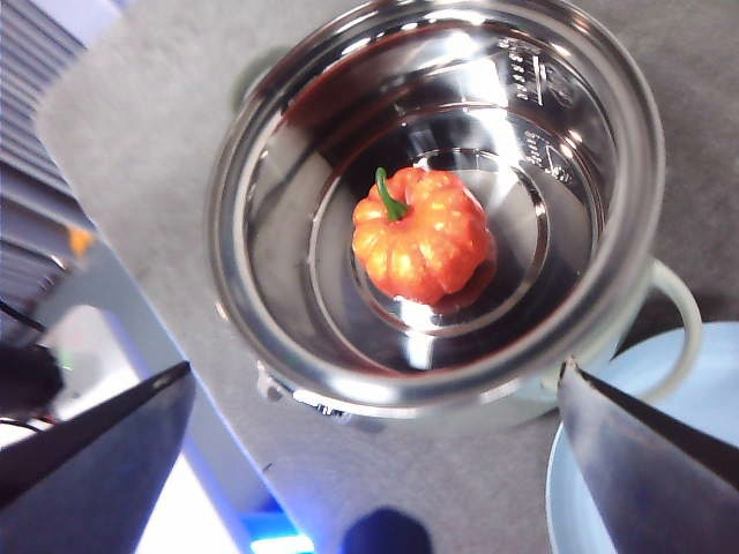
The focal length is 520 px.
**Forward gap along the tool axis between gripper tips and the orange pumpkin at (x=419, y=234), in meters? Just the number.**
0.155

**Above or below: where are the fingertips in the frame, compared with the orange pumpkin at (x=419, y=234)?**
below

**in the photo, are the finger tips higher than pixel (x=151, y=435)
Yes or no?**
yes

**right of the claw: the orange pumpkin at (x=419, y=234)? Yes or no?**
yes

